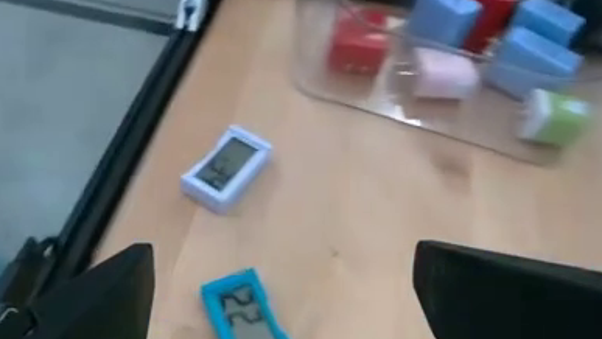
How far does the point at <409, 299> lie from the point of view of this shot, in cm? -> 32.2 centimeters
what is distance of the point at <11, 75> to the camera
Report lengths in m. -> 1.457 meters
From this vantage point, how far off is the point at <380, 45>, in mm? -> 428 millimeters
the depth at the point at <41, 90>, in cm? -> 143.2 centimeters
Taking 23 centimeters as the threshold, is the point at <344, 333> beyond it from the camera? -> Yes
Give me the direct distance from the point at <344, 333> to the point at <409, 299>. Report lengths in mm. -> 49 millimeters
